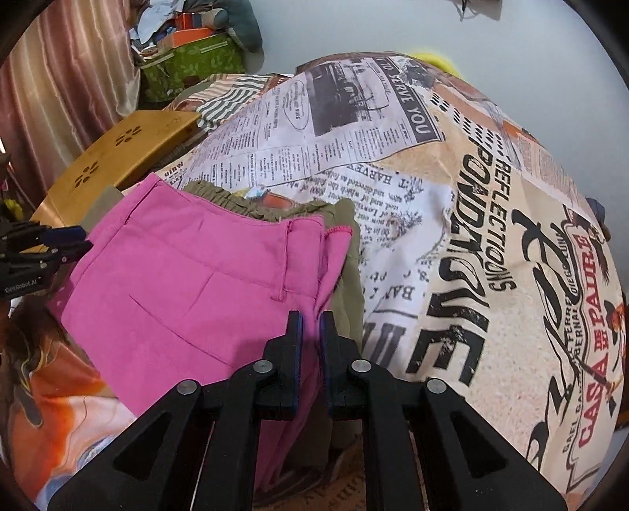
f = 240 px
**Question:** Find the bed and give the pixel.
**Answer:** [491, 205]

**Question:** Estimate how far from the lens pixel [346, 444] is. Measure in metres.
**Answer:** 0.09 m

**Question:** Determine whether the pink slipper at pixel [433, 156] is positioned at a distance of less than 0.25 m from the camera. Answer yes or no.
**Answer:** not in the image

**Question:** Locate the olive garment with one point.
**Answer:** [351, 269]

